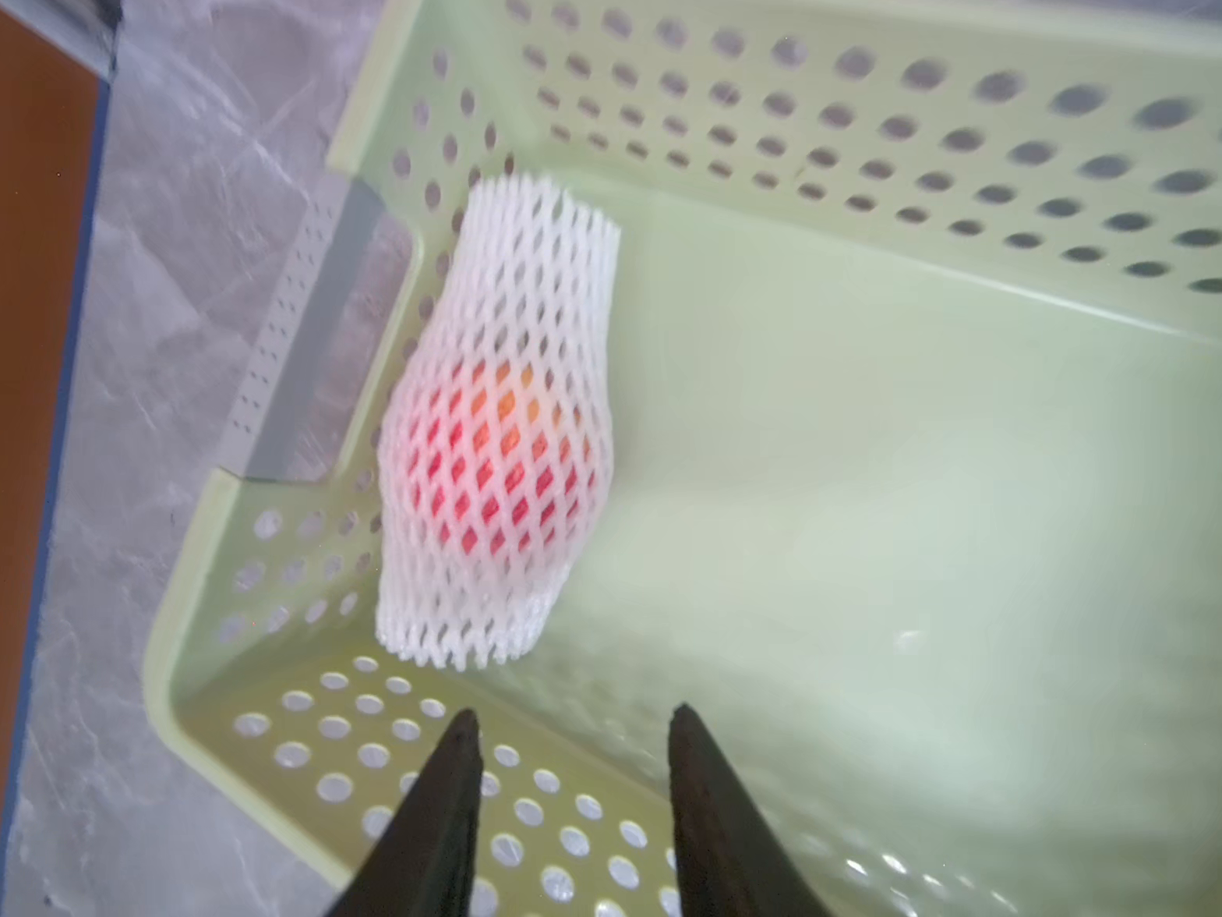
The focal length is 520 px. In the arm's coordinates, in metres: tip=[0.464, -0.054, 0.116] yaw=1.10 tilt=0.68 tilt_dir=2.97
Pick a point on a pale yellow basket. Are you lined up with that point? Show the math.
Pale yellow basket: at (965, 548)
Where the gripper would land if it went straight down: (638, 641)
Error right in the picture: about 0.103 m
Error up in the picture: about 0.030 m
Picture right, in the arm's axes = (cos(yaw), sin(yaw)) = (cos(1.10), sin(1.10)) = (0.454, 0.891)
Picture up, in the arm's axes = (-sin(yaw), cos(yaw)) = (-0.891, 0.454)
Move = error right * picture right + error up * picture up = 0.103 * (0.454, 0.891) + 0.030 * (-0.891, 0.454) = (0.020, 0.105) m
Goal = tip + move = (0.464, -0.054) + (0.020, 0.105) = (0.484, 0.051) m
Length of the move = sqrt(0.020^2 + 0.105^2) = 0.107 m
Lined up (within 0.02 m)? 0.107 >= 0.02, so no
